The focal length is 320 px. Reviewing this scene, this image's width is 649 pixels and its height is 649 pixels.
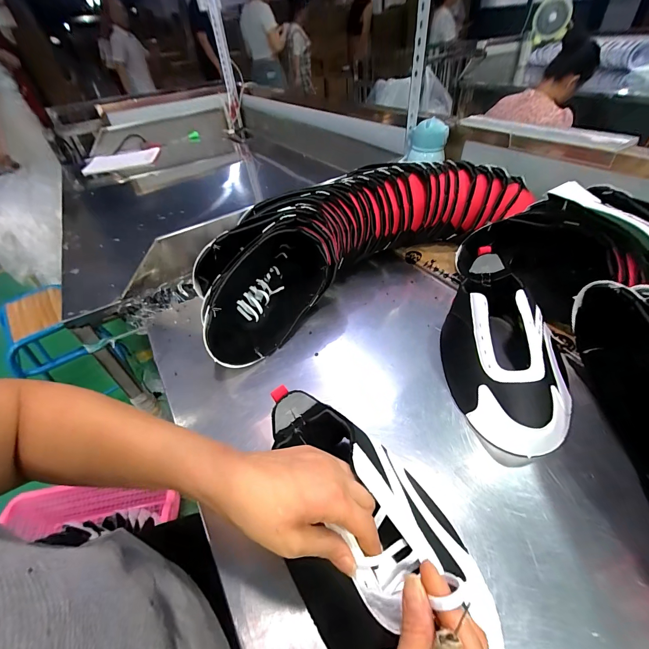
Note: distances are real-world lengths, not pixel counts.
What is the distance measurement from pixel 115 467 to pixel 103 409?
2.10 inches

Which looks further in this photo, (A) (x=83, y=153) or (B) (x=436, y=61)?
(B) (x=436, y=61)

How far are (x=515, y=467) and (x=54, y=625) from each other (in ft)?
1.264

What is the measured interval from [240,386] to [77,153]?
185.4cm

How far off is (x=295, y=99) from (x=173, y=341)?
3.634 feet

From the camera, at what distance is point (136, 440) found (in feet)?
0.823

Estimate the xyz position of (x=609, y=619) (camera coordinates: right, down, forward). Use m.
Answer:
(0.226, 0.234, 0.258)

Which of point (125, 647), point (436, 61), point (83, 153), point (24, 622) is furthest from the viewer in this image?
point (436, 61)

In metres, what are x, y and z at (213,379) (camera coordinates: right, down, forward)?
(-0.163, 0.082, 0.477)

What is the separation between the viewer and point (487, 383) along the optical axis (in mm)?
384

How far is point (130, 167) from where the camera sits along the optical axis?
5.244 ft

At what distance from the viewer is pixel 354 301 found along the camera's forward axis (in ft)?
1.909

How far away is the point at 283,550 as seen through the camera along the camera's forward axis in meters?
0.224

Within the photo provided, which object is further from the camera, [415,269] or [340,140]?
[340,140]

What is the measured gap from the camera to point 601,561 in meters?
0.286

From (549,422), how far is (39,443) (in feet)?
1.520

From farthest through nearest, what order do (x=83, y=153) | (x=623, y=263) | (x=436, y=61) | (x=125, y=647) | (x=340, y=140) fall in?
(x=436, y=61) > (x=83, y=153) > (x=340, y=140) > (x=623, y=263) > (x=125, y=647)

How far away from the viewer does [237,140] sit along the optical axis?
5.101 feet

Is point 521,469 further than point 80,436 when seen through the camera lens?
Yes

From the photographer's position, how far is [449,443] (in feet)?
1.225

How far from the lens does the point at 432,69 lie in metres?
2.251

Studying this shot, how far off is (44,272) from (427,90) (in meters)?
2.287

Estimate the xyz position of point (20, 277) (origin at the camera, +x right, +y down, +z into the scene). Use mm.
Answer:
(-1601, -249, 1712)
